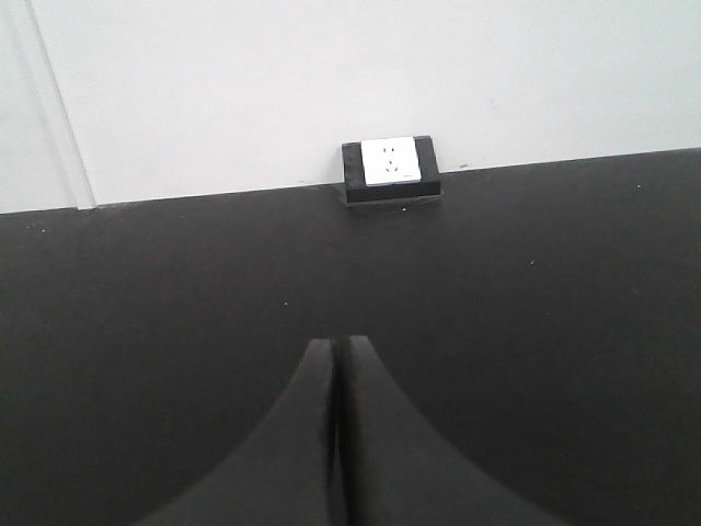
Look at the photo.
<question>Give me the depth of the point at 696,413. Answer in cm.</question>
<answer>42.1 cm</answer>
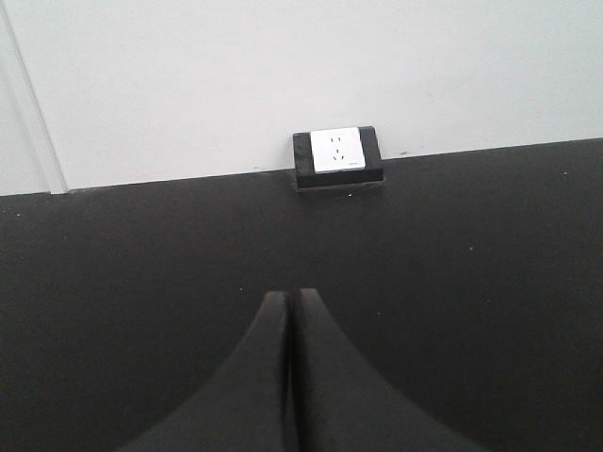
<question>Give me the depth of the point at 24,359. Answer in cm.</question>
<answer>47.9 cm</answer>
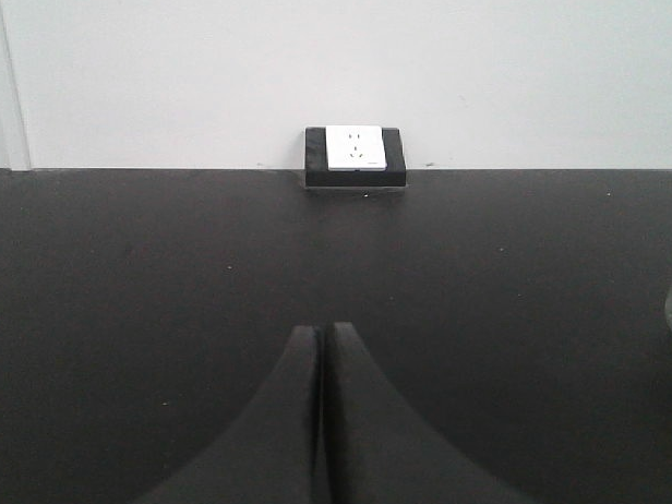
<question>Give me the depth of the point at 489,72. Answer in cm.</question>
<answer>79.8 cm</answer>
